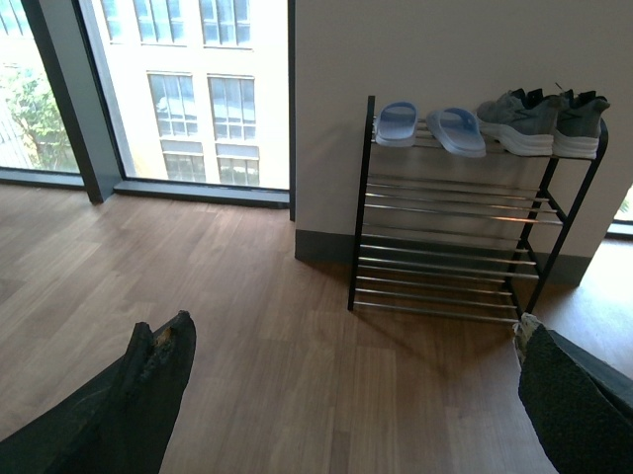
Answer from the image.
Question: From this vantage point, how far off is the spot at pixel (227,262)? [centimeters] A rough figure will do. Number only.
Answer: 128

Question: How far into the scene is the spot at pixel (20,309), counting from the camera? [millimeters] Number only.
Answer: 1095

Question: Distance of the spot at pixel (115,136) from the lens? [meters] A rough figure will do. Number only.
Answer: 1.66

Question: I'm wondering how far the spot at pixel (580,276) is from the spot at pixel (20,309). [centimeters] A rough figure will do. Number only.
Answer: 164

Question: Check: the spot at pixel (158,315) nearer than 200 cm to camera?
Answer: yes

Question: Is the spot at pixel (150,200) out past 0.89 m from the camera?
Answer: yes

